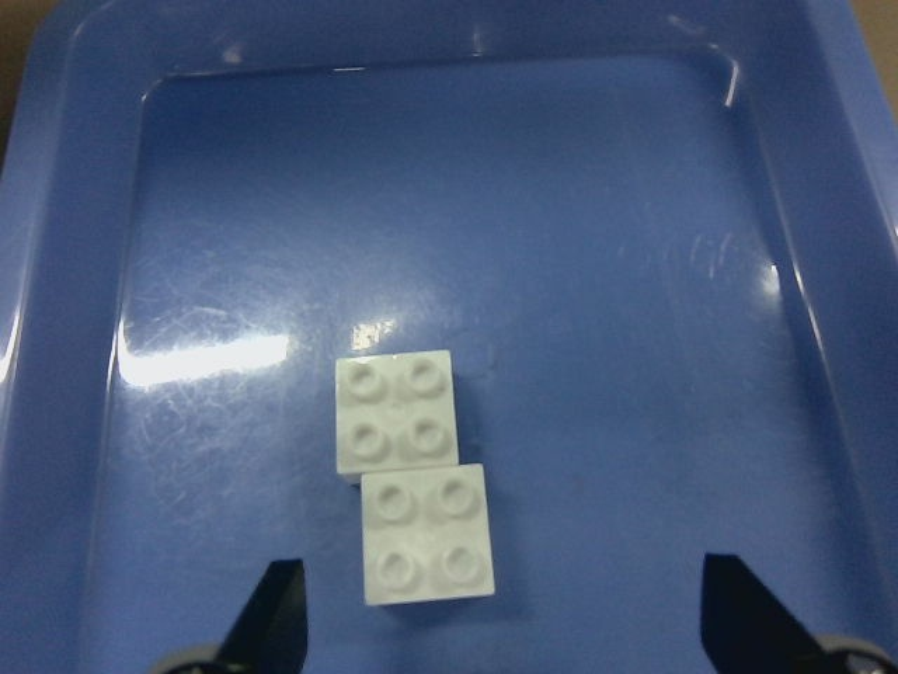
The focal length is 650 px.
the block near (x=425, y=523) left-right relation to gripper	left
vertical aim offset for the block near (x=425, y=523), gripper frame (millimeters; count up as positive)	12
